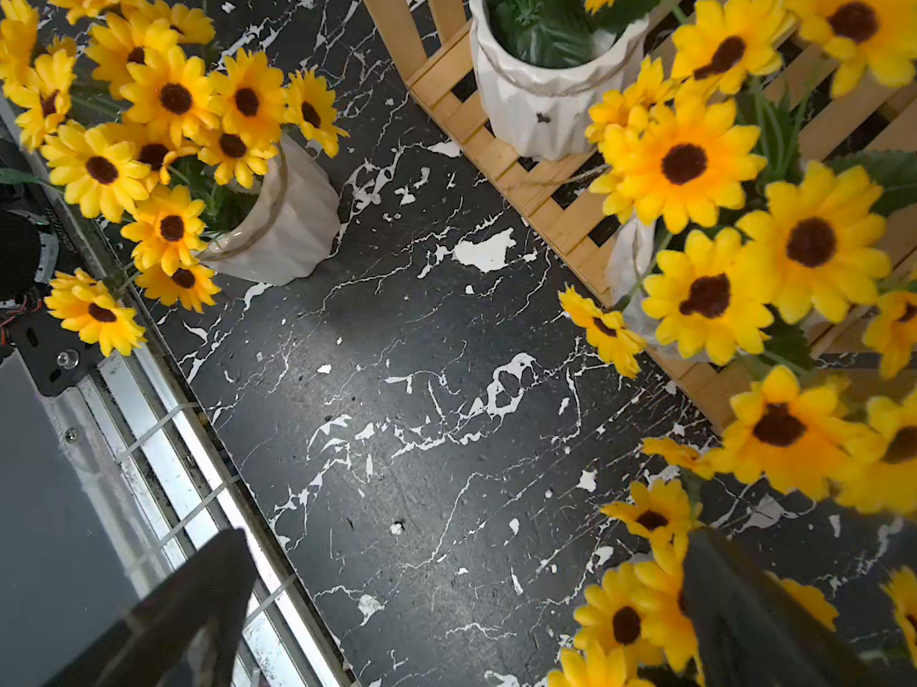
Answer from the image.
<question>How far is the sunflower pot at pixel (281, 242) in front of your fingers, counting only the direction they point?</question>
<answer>Approximately 19 cm.</answer>
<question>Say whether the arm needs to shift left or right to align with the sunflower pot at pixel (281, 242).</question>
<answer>Left.</answer>
